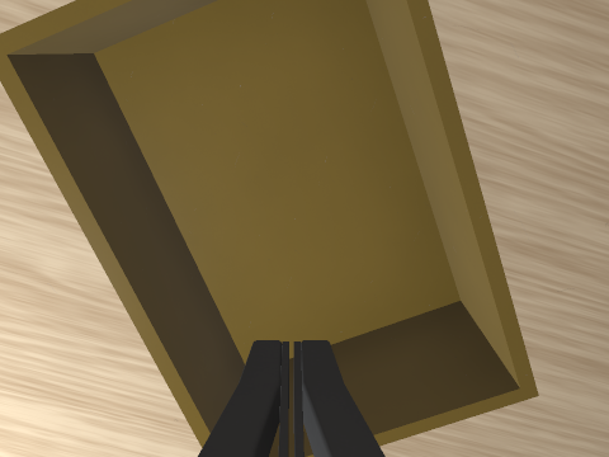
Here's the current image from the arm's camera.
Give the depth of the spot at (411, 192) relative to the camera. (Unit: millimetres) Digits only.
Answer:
275
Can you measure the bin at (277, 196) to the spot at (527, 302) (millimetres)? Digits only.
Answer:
155
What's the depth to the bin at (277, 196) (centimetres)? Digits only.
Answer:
27.4
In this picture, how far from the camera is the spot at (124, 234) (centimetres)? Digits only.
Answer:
21.1
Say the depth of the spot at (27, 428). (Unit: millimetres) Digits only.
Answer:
320
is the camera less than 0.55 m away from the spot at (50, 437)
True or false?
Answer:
true
